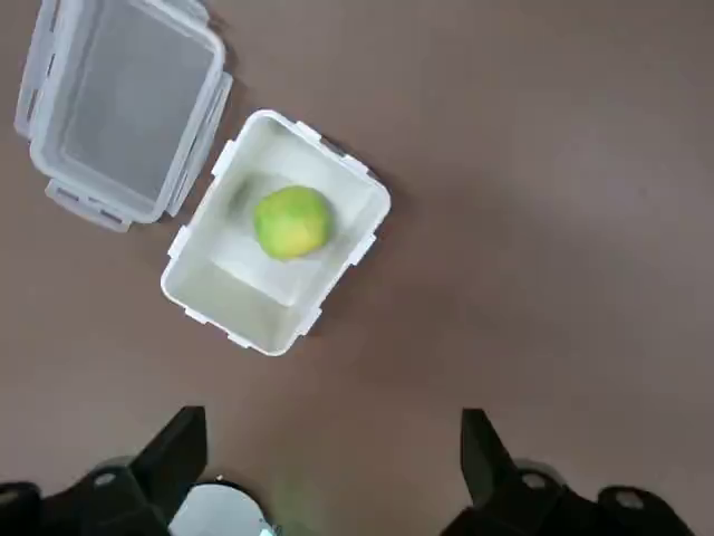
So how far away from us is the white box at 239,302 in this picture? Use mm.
Its depth is about 507 mm.
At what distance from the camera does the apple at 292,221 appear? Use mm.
452 mm or so.
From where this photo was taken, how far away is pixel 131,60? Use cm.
Looks like 45.6 cm.
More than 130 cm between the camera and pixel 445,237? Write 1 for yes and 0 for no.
0
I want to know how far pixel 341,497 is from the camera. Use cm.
Estimated at 67.9 cm.
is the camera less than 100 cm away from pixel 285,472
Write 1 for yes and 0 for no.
1
